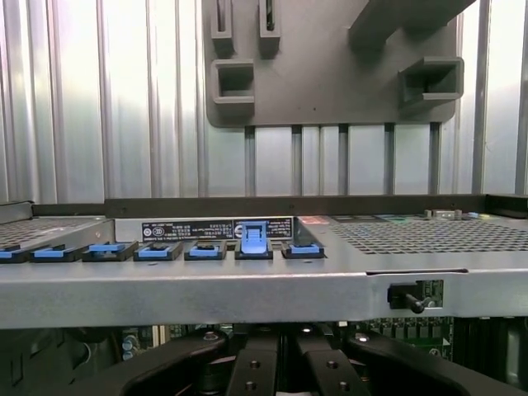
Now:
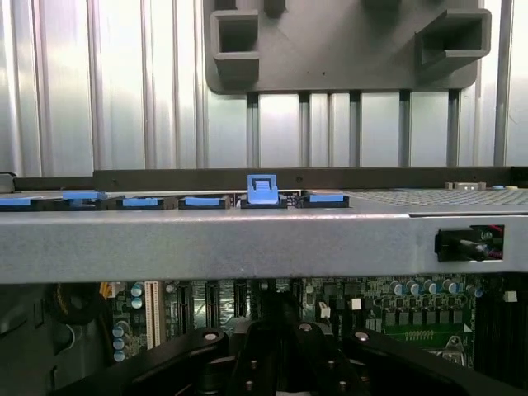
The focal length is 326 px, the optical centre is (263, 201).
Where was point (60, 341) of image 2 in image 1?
[77, 355]
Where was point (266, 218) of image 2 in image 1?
[253, 276]
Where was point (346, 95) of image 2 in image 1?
[336, 128]
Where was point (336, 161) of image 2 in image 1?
[326, 185]
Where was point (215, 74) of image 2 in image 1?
[215, 112]
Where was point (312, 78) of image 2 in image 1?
[303, 113]
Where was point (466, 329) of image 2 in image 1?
[445, 343]
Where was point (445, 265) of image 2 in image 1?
[396, 311]
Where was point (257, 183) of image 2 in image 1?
[250, 231]
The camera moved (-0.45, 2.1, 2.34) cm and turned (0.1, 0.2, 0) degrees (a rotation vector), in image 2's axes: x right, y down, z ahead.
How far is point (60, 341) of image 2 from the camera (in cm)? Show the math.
Same point in image 1: (77, 355)
Lens distortion: small
Without the rotation = (77, 355) rotated by (-0.1, -0.2, 0) degrees = (75, 356)
Shift in x = 75 - 60 = 15 px
Pixels from centre = 75 - 263 = -188 px
Depth = (focal length * move right - pixels from centre * move ahead) / shift = (326 * (-0.45) - (-188) * 2.34) / 15 = (-146.7 - (-439.92)) / 15 = 293.22 / 15 = 19.5 cm
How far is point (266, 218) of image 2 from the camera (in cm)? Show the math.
Same point in image 1: (253, 276)
Lens distortion: small
Without the rotation = (253, 276) rotated by (-0.1, -0.2, 0) degrees = (252, 277)
Shift in y = 277 - 218 = 59 px
Pixels from centre = 277 - 201 = 76 px
Depth = (focal length * move down - pixels from centre * move ahead) / shift = (326 * 2.1 - 76 * 2.34) / 59 = (684.6 - 177.84) / 59 = 506.76 / 59 = 8.6 cm
